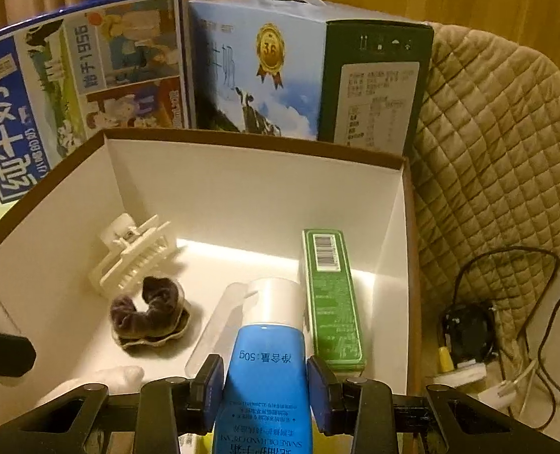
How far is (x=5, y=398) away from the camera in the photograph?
18.2 cm

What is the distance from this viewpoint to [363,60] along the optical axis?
10.47 inches

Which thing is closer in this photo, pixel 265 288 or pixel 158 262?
pixel 265 288

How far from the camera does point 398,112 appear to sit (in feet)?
1.054

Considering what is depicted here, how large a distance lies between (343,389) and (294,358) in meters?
0.034

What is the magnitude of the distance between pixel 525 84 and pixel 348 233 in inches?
14.15

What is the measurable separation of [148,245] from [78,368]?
0.376 feet

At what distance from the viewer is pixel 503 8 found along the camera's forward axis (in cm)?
37.9

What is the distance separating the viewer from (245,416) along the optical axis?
11.0 centimetres

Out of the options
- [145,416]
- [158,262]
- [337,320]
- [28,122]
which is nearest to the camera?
[145,416]

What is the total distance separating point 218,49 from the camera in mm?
381

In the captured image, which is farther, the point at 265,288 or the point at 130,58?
the point at 130,58

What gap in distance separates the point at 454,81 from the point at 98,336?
1.570 feet

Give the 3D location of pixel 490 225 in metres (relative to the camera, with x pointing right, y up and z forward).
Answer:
(0.325, 0.011, 0.516)

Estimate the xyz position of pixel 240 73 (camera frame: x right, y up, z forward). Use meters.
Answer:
(-0.039, 0.157, 0.358)

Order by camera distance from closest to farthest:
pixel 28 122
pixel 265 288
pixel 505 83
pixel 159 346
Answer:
pixel 265 288 → pixel 159 346 → pixel 28 122 → pixel 505 83

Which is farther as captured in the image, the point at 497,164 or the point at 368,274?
the point at 497,164

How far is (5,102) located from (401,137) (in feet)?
1.421

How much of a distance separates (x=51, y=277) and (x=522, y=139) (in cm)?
57.8

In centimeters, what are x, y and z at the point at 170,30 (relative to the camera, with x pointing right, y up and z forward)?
(-11.4, 21.7, 35.4)

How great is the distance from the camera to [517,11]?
376 millimetres

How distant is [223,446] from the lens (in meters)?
0.102

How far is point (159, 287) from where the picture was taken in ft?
0.853
